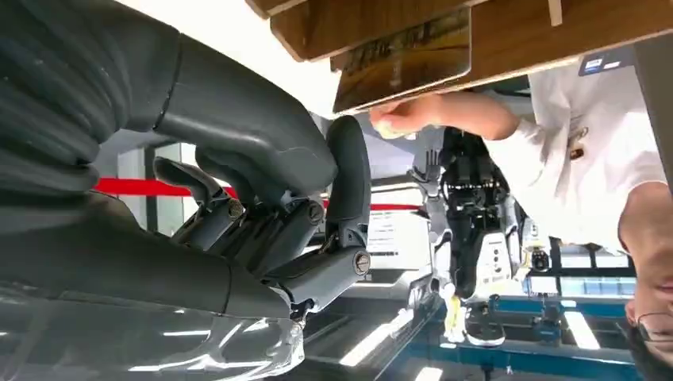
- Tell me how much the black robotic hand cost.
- The photo can't show what the hand cost, so I can't tell.
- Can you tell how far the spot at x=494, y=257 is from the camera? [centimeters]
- 191 cm
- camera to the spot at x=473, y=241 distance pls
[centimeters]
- 192 cm
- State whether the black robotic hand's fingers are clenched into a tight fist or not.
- They aren't clenched into a tight fist; the fingers are partly extended.
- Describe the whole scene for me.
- A black robotic hand reaches in from the left, in a view that looks upside down. A person in a white top is on the right, with a hand near a dark glossy plate by some wooden pieces at the top. Behind them is an indoor space with bright lights, a red stripe and more robotic-looking equipment.
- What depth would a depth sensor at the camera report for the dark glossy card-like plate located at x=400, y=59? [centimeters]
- 14 cm
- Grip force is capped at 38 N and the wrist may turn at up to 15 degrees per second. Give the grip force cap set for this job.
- The grip force is capped at 38 N.
